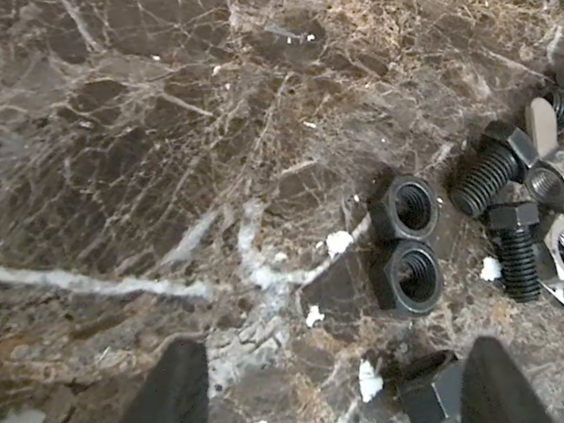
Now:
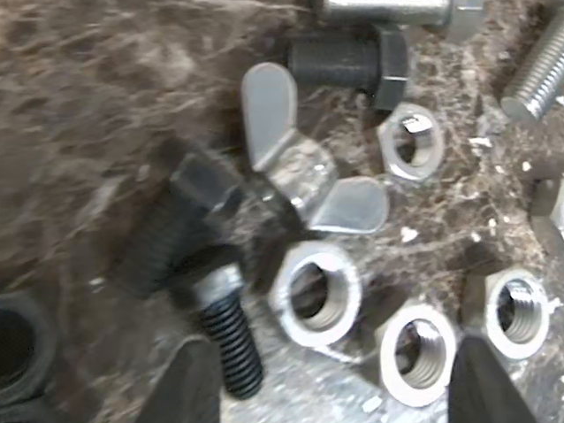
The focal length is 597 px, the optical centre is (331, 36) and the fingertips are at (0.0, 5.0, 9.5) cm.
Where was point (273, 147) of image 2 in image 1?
[548, 148]
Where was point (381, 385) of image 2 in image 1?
out of view
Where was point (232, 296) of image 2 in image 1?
[529, 228]
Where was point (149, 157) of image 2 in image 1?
[467, 137]
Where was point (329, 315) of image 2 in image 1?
out of view
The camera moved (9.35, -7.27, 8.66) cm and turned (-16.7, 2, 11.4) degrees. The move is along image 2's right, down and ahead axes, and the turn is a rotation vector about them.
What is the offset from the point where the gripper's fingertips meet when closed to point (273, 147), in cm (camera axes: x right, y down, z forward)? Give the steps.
In image 1: (548, 148)
Lens distortion: small
With the camera's turn undone = (548, 148) rotated by (16.7, -2, -11.4) degrees = (525, -69)
Parallax in x = 525 - 273 = 252 px
Pixels from centre = 525 - 331 = 194 px
Depth = (focal length * move right - pixels from centre * move ahead) / parallax = (597 * 9.35 - 194 * 8.66) / 252 = (5581.95 - 1680.04) / 252 = 3901.91 / 252 = 15.5 cm
Right of the camera: about -1.5 cm
Down from the camera: about 2.7 cm
Offset = (right, down, depth) - fingertips = (-1.5, 2.7, 15.5) - (0.0, 5.0, 9.5) = (-1.5, -2.3, 6.0) cm
Between the fingers? no
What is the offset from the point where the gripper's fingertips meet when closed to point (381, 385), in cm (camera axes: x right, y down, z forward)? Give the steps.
In image 1: out of view, so can't triangulate
Depth: about 15.6 cm
Right of the camera: about 1.3 cm
Down from the camera: about 8.6 cm
Offset = (right, down, depth) - fingertips = (1.3, 8.6, 15.6) - (0.0, 5.0, 9.5) = (1.3, 3.6, 6.1) cm
Between the fingers? no
